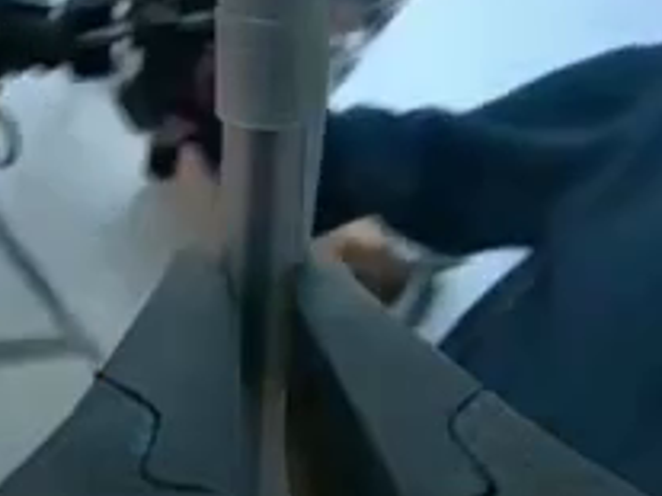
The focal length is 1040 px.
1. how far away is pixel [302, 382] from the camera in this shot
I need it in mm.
86
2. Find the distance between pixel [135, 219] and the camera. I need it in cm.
340
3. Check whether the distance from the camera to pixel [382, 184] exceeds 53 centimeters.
Yes
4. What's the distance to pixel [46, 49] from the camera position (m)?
0.82
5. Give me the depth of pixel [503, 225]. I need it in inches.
31
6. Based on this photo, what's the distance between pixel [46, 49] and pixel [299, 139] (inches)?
30
